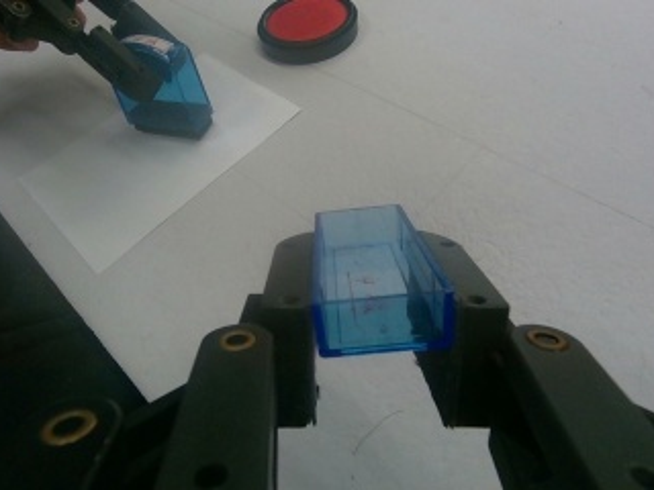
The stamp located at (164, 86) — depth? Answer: ~24.2 centimetres
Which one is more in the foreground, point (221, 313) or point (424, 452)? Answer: point (424, 452)
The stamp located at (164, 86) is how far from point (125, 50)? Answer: ~2.5 centimetres
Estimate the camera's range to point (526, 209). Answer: ~20.9 centimetres
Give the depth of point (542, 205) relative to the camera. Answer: ~20.9 centimetres
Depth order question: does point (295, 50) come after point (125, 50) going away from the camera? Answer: yep
